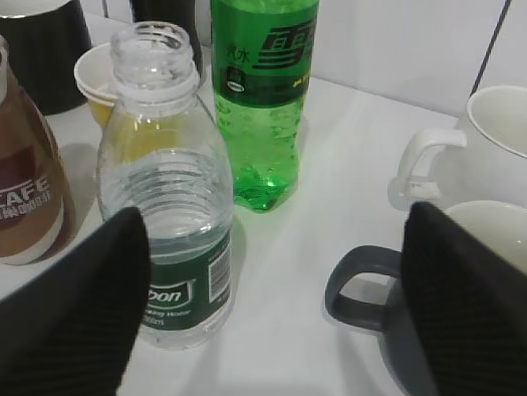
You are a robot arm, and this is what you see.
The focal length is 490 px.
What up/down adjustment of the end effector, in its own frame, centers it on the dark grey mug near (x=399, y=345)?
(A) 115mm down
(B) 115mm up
A
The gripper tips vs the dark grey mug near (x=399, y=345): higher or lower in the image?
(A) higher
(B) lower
A
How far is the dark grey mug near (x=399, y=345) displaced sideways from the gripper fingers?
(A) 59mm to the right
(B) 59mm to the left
A
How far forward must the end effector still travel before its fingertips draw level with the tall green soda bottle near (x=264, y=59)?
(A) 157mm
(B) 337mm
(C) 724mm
A
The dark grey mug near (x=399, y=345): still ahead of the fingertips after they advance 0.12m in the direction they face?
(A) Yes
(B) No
B
